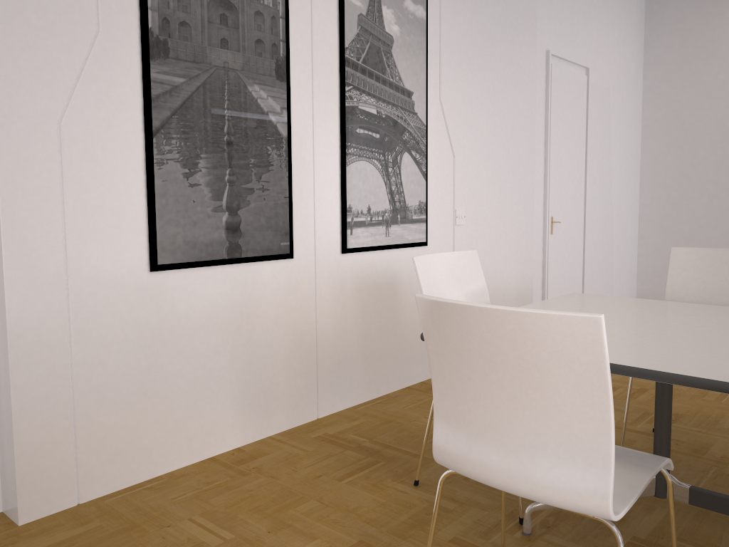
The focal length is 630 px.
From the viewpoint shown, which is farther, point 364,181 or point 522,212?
point 522,212

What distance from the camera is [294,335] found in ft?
10.6

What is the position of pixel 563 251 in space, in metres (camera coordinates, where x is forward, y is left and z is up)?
(5.88, -1.85, 0.08)

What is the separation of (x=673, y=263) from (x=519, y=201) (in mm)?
1938

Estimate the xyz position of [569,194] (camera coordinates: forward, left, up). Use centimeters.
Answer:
(591, -192, 61)

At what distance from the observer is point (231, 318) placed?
9.62 ft

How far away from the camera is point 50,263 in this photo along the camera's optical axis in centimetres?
232

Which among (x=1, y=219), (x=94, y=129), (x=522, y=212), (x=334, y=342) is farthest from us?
(x=522, y=212)

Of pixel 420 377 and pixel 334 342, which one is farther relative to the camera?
pixel 420 377

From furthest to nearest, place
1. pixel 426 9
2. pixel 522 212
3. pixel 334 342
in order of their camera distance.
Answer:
pixel 522 212 → pixel 426 9 → pixel 334 342

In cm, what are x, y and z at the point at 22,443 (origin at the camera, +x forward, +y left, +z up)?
(228, 123, -66)

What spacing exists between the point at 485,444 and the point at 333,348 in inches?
77.6

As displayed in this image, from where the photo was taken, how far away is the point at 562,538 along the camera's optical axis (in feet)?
7.13

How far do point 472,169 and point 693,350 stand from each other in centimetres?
273

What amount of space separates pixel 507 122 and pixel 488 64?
0.48 m

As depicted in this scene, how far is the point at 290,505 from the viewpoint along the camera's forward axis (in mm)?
2423

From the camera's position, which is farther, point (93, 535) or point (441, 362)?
point (93, 535)

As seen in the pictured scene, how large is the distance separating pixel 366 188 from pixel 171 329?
1.38m

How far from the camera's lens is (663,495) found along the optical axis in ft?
7.18

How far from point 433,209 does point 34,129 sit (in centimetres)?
244

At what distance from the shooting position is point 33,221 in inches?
89.1

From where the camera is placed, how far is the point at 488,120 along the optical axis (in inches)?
178

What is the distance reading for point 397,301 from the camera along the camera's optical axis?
385 centimetres
